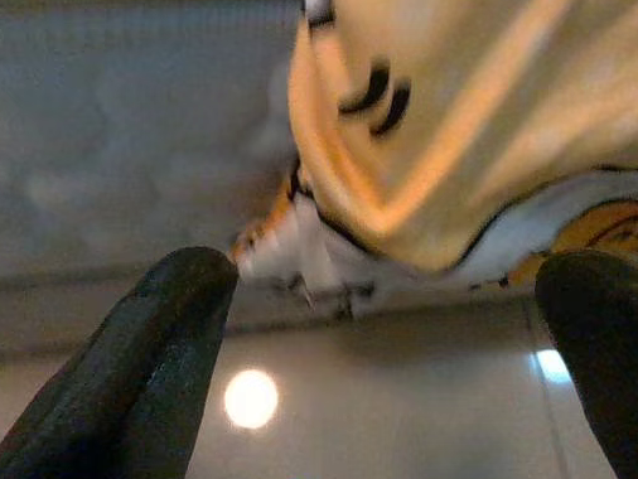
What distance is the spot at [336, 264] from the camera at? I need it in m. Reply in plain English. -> The camera sees the spot at [336, 264] at a depth of 0.197m.
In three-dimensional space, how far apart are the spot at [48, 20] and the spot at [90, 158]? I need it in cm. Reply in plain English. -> The real-world distance between the spot at [48, 20] and the spot at [90, 158] is approximately 7.3cm.
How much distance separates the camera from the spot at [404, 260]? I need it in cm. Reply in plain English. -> Relative to the camera, the spot at [404, 260] sits at a depth of 14.5cm.
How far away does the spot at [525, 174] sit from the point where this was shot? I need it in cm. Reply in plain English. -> The spot at [525, 174] sits 12.4cm from the camera.
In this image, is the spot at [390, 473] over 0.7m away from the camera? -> No.
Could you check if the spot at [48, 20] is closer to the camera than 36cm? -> Yes.
